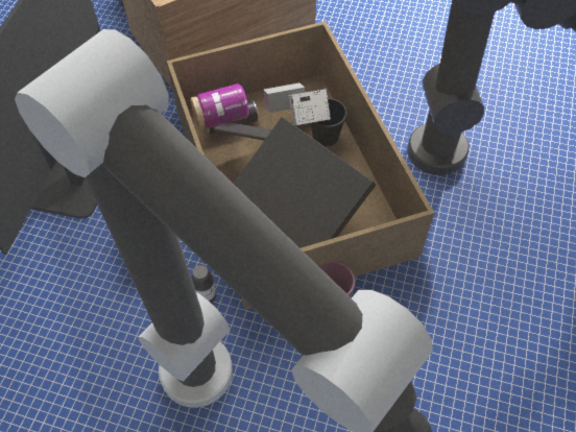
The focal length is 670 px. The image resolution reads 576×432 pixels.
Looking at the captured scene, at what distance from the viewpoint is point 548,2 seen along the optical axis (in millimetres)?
1243

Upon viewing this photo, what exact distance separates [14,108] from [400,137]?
2.930ft

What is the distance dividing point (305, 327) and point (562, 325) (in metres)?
0.867

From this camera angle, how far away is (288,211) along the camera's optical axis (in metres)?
1.411

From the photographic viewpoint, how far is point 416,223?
1336 mm

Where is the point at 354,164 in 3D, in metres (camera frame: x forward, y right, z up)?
(1.606, 0.158, 0.123)

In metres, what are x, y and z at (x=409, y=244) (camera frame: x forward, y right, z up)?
(1.400, 0.252, -0.060)

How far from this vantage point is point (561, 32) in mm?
1860

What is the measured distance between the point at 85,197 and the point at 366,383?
104.5cm

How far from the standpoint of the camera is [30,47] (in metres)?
1.292

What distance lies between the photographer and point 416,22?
189.0 centimetres

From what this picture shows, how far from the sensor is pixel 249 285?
2.294 feet

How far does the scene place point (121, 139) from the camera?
0.673 m

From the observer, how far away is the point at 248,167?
1.441 metres

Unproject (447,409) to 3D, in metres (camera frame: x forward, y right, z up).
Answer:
(1.277, 0.302, -0.368)
